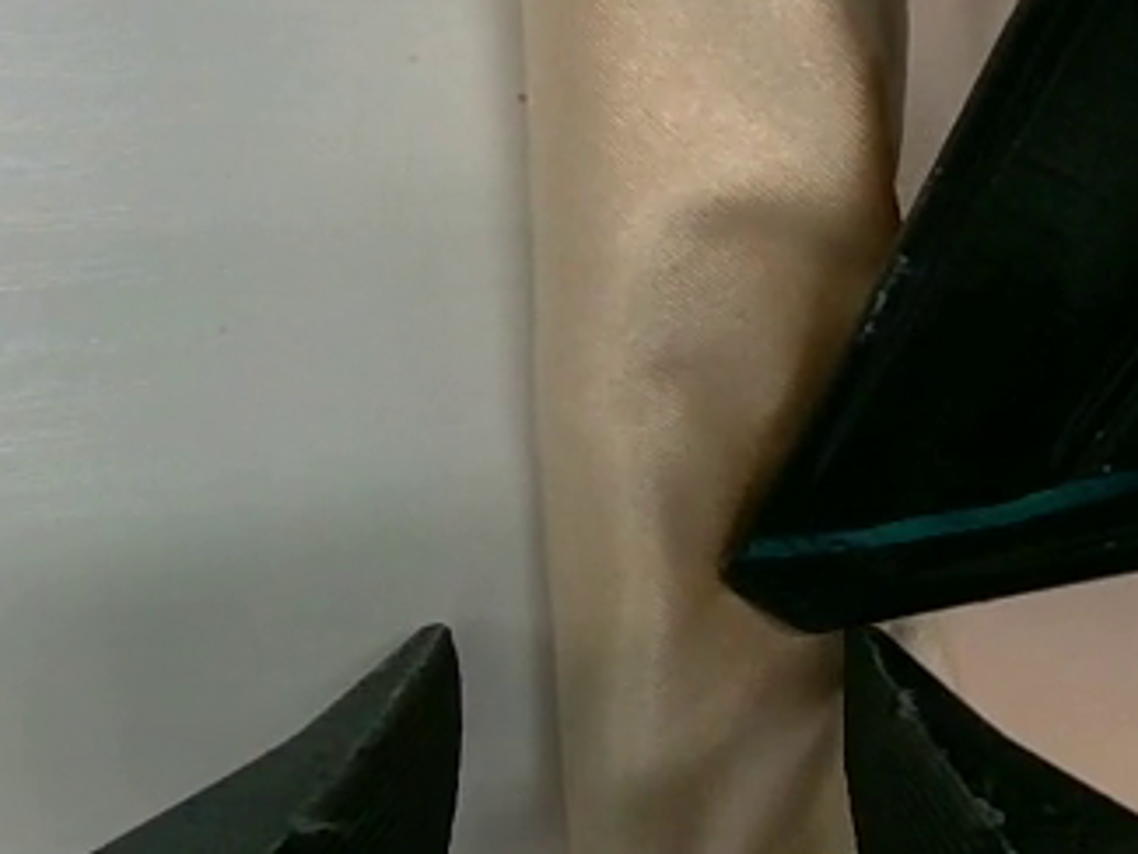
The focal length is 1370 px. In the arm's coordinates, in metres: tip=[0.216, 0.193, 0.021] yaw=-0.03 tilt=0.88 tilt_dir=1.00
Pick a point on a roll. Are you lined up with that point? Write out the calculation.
Roll: at (702, 320)
Where the gripper would land if it went straight down: (641, 652)
Gap right in the image: about 0.003 m
Gap up in the image: about 0.036 m
Image right, in the arm's axes = (cos(yaw), sin(yaw)) = (cos(-0.03), sin(-0.03)) = (1.000, -0.030)
Image up, in the arm's axes = (-sin(yaw), cos(yaw)) = (0.030, 1.000)
Move = gap right * image right + gap up * image up = 0.003 * (1.000, -0.030) + 0.036 * (0.030, 1.000) = (0.004, 0.036) m
Target = tip + move = (0.216, 0.193) + (0.004, 0.036) = (0.220, 0.229) m
Length of the move = sqrt(0.004^2 + 0.036^2) = 0.036 m
Lined up (within 0.02 m)? 0.036 >= 0.02, so no
